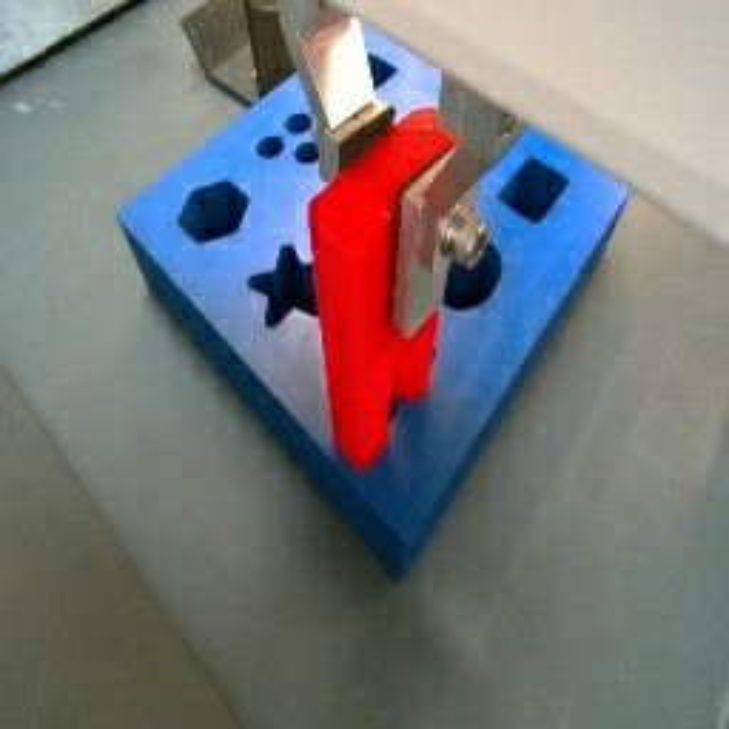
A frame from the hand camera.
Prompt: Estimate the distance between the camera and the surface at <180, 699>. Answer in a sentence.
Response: The camera is 18.5 cm from the surface at <180, 699>.

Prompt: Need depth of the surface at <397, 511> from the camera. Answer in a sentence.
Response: Its depth is about 18.9 cm.

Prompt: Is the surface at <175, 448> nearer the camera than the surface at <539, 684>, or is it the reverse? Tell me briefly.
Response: The surface at <539, 684>, by the look of it.

